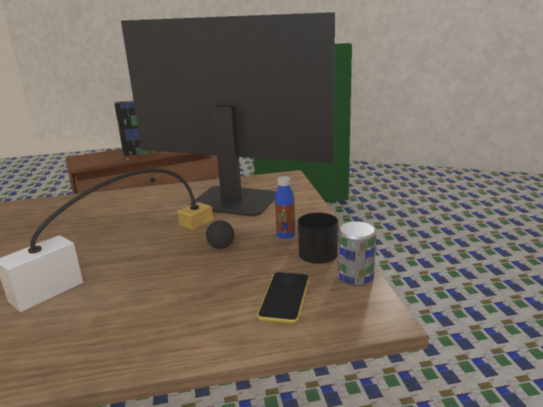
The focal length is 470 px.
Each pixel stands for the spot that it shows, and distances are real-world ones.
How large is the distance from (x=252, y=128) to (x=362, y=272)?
0.523m

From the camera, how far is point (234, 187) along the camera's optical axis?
4.299 ft

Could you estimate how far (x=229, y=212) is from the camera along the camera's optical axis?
128.2 centimetres

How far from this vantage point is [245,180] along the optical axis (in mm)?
1524

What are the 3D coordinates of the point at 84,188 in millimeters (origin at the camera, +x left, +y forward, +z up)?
(930, 2339, 74)

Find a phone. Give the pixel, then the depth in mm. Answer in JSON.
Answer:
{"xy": [284, 298], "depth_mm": 895}

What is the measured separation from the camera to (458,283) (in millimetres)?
2480

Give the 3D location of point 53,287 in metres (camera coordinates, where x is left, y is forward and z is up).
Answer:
(0.437, 0.941, -0.169)

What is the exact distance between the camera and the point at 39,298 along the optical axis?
924 mm

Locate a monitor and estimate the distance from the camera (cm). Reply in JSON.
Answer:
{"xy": [235, 93], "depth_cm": 122.9}

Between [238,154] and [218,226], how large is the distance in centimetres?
29.3

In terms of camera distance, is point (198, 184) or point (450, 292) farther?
point (450, 292)

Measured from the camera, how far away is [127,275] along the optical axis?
1010 mm

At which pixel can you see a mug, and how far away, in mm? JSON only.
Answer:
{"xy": [317, 240], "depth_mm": 998}

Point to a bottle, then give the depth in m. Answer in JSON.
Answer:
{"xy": [284, 209], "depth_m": 1.104}

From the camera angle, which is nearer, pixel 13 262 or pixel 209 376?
pixel 209 376

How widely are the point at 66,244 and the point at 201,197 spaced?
492 mm

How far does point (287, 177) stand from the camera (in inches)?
43.44

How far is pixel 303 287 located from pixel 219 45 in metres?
0.655

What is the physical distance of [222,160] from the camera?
4.231ft

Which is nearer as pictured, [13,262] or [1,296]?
[13,262]
